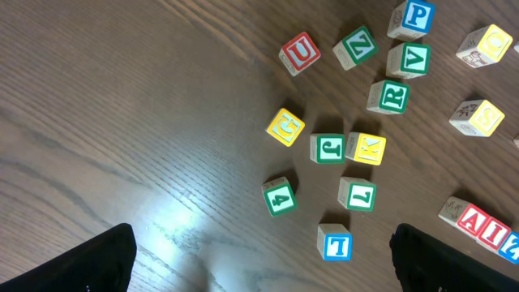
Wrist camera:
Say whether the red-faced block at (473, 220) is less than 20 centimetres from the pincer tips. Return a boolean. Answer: False
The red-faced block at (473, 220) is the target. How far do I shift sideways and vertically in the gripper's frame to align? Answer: Right: 23.5 centimetres; down: 12.8 centimetres
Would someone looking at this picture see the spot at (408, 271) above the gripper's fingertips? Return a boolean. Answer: False
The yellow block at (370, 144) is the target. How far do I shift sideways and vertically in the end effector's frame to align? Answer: Right: 11.4 centimetres; down: 4.7 centimetres
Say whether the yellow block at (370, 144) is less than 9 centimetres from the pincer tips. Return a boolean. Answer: False
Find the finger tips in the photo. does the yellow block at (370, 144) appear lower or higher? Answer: Higher
